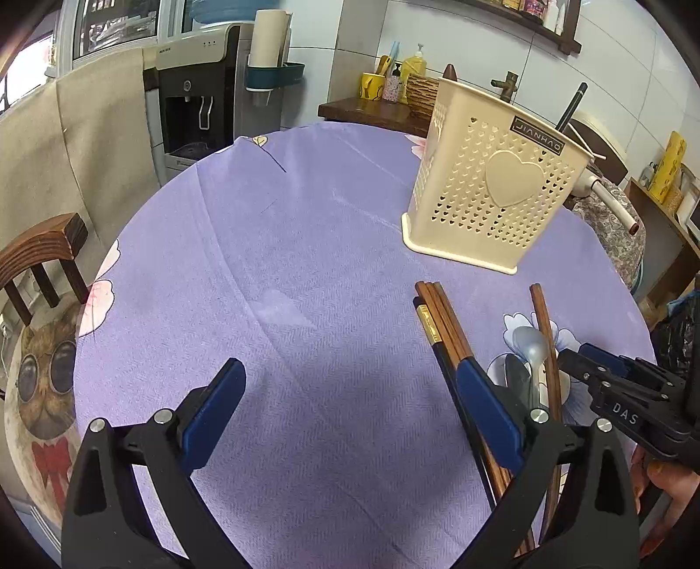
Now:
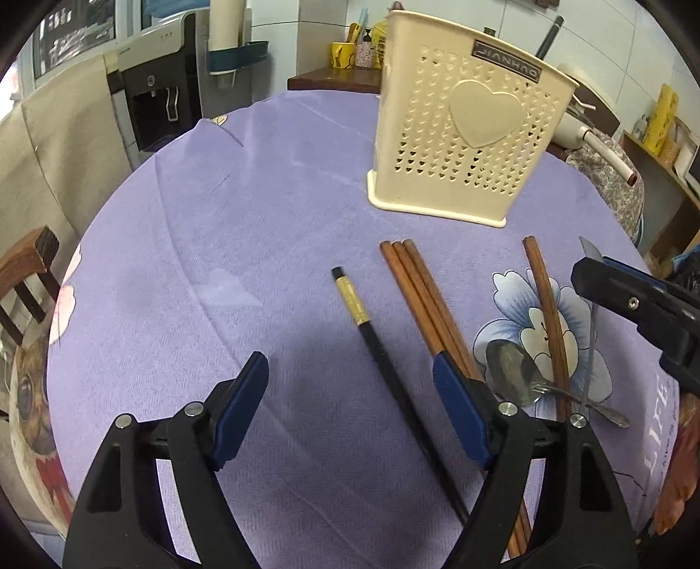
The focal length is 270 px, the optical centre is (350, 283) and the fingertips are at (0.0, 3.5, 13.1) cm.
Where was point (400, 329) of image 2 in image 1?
[430, 357]
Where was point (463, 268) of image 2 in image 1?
[480, 309]
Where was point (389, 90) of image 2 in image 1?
[437, 151]
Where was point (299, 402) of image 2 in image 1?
[349, 411]
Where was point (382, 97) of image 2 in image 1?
[427, 153]
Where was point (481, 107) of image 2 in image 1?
[510, 174]
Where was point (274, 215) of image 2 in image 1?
[322, 246]
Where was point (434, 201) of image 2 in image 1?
[459, 248]
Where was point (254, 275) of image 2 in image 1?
[307, 300]
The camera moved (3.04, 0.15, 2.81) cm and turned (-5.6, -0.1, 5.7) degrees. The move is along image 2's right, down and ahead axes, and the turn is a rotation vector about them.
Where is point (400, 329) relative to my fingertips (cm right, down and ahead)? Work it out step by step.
Same point in image 1: (430, 357)
Lens distortion: too large to triangulate
Estimated depth: about 14.8 cm
Right of the camera = (x - centre x) * depth / focal length = (400 - 350) * 14.8 / 270 = 2.7 cm
Down from the camera = (y - centre y) * depth / focal length = (329 - 283) * 14.8 / 270 = 2.5 cm
Offset = (right, down, depth) - fingertips = (2.7, 2.5, 14.8) - (0.0, 3.5, 13.1) = (2.7, -1.0, 1.7) cm
Would closing now pinch that exact spot? no
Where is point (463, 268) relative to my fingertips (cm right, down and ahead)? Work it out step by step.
Same point in image 1: (480, 309)
Lens distortion: too large to triangulate
Estimated depth: about 18.1 cm
Right of the camera: about 8.1 cm
Down from the camera: about -1.1 cm
Offset = (right, down, depth) - fingertips = (8.1, -1.1, 18.1) - (0.0, 3.5, 13.1) = (8.1, -4.6, 5.0) cm
Would closing now pinch that exact spot? no
